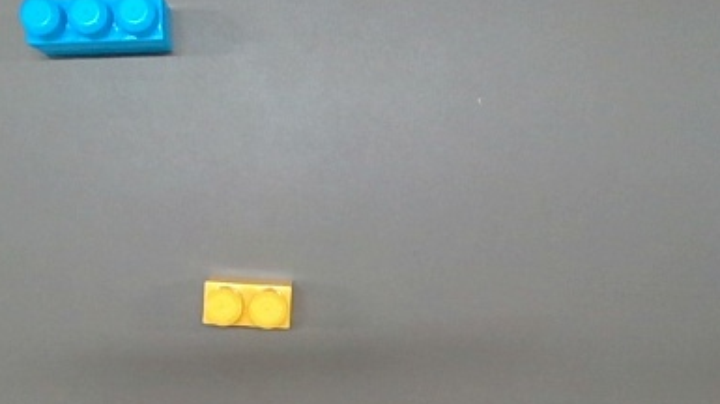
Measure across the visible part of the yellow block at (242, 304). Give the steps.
Actual span ≈ 6.1 cm
Endpoints: (205, 302), (291, 307)
Apparent span = √((291 − 205)² + (307 − 302)²) = 86 px
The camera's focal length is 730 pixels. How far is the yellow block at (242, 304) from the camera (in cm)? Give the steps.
Distance from the camera = focal length × actual span ÷ apparent span = 730 × 6.1 ÷ 86 = 51.8 cm
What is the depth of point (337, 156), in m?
0.544
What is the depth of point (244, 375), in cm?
56.5
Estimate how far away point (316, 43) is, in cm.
53.3
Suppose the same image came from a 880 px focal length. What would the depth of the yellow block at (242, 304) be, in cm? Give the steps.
Distance from the camera = focal length × actual span ÷ apparent span = 880 × 6.1 ÷ 86 = 62.4 cm
